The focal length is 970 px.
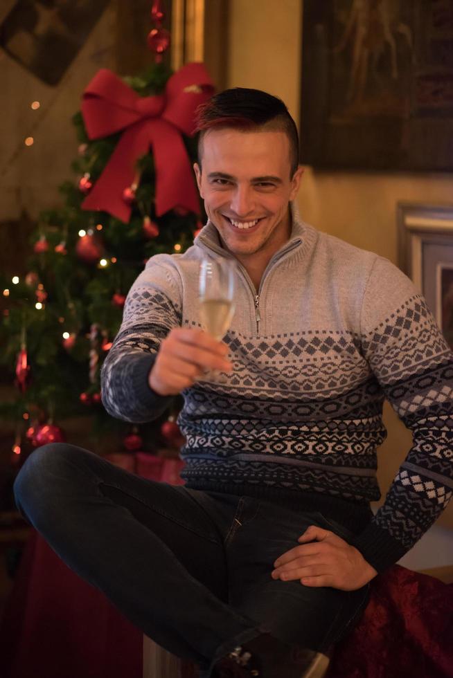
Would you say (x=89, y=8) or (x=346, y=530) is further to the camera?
(x=89, y=8)

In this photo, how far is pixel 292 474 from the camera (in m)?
2.01

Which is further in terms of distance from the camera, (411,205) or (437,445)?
(411,205)

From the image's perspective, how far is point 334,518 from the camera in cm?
200

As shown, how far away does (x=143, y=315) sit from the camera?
1990mm

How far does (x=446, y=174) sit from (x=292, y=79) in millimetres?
796

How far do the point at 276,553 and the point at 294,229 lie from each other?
709 millimetres

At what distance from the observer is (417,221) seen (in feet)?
9.89

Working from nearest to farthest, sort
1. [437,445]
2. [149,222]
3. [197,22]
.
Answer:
[437,445] → [149,222] → [197,22]

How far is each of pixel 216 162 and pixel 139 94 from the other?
117 centimetres

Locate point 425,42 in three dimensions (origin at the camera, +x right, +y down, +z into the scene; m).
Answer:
(0.60, -0.89, 2.93)

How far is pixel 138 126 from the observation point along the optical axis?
3053mm

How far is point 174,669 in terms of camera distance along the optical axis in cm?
190

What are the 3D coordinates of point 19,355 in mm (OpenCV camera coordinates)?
(-653, 51, 3078)

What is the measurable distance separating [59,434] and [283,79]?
1504 millimetres

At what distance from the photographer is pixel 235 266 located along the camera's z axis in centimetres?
210

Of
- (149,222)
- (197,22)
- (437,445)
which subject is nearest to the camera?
(437,445)

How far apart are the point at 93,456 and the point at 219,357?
0.53 m

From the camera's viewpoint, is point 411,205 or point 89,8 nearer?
point 411,205

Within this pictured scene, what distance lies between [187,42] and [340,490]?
227cm

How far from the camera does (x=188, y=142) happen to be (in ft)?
10.1

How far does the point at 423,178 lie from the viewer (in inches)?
120

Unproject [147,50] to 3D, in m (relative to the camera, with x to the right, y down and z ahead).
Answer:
(-0.31, -1.12, 3.78)
